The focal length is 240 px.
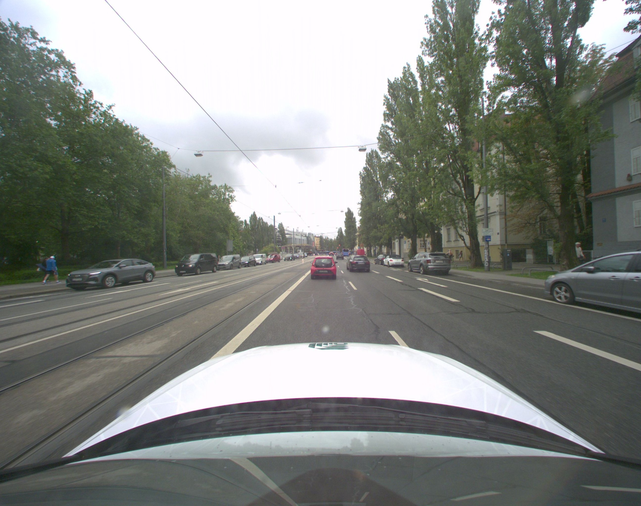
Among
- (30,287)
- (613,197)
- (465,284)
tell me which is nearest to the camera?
(465,284)

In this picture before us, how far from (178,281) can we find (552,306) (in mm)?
18088

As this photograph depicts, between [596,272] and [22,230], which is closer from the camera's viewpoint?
[596,272]

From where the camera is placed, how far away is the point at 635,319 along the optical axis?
5406 mm

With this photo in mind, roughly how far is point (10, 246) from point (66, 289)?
14.6 metres

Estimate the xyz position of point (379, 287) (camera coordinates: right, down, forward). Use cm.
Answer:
(249, 160, 1088)

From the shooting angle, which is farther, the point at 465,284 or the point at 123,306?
the point at 465,284

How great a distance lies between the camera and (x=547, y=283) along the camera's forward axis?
7.70 metres

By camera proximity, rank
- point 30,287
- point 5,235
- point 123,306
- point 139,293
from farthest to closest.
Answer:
1. point 5,235
2. point 30,287
3. point 139,293
4. point 123,306

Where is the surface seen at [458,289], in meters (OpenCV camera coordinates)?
(5.65, 1.59, 10.14)

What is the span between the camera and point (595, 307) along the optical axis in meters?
6.62

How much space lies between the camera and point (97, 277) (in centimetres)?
1259

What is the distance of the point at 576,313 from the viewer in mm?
6031

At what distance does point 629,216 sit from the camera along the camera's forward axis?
52.0 ft

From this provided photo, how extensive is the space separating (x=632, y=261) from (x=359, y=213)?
214 ft

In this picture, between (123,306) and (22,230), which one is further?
(22,230)

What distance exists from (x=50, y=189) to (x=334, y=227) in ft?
217

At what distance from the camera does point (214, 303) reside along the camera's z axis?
762 cm

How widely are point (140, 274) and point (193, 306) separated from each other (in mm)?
11136

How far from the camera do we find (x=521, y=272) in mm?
15287

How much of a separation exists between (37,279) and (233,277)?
13.9m

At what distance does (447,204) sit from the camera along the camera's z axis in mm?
21330

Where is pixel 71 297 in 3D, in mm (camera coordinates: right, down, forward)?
(-10576, 1899, 10003)
